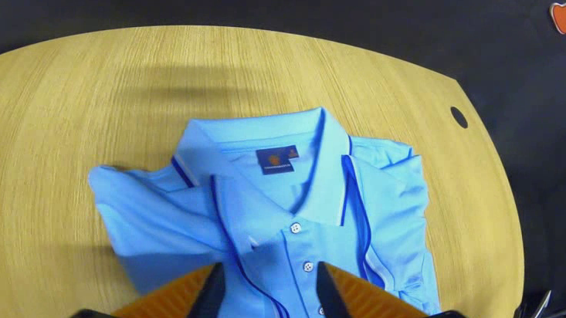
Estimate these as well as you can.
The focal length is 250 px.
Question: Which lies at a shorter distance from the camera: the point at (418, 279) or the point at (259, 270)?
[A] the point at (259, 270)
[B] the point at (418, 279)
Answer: A

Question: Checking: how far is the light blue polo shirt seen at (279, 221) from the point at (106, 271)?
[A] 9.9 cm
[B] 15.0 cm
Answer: B

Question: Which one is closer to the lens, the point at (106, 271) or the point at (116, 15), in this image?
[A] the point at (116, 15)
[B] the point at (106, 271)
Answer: B

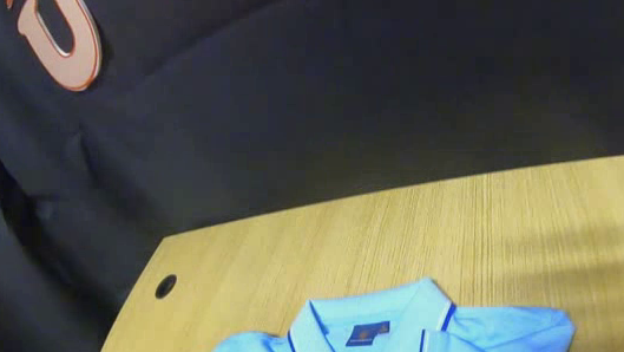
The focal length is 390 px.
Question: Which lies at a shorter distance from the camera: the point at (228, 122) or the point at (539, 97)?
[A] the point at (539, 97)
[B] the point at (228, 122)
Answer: A

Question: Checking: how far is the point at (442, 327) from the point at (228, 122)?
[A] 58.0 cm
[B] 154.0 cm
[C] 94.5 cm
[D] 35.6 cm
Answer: D

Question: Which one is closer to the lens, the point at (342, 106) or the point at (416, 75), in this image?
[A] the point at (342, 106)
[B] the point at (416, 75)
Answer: B

